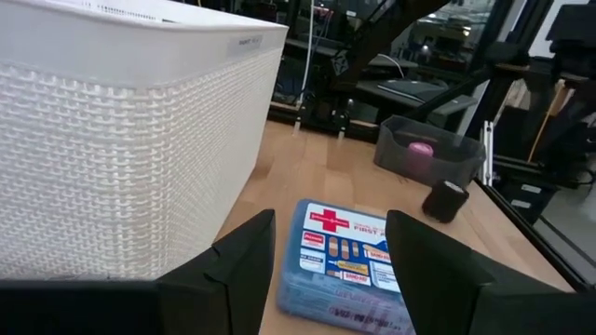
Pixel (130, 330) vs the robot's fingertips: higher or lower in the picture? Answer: Lower
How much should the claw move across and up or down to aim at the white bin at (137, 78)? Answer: Left: 7.7 cm, then up: 4.9 cm
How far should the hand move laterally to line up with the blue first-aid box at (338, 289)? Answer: Right: 2.2 cm
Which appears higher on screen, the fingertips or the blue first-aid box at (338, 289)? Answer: The fingertips
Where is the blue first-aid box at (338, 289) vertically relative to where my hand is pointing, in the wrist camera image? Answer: Down: 13.1 cm
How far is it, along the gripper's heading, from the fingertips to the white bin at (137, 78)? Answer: 3.0 cm
